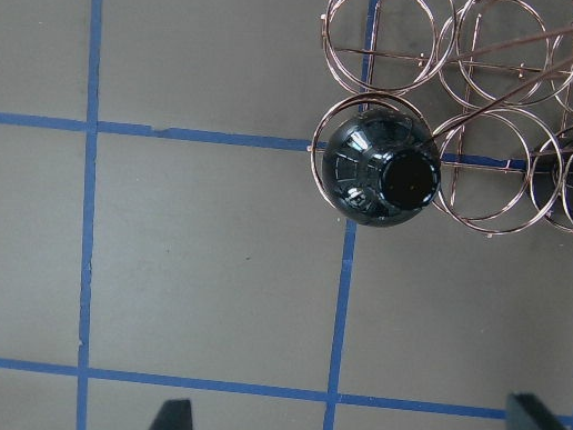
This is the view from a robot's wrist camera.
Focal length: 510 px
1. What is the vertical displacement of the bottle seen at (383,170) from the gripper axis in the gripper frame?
7.3 centimetres up
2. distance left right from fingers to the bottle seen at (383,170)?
1.9 centimetres to the right
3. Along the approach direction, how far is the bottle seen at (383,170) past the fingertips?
6.0 centimetres
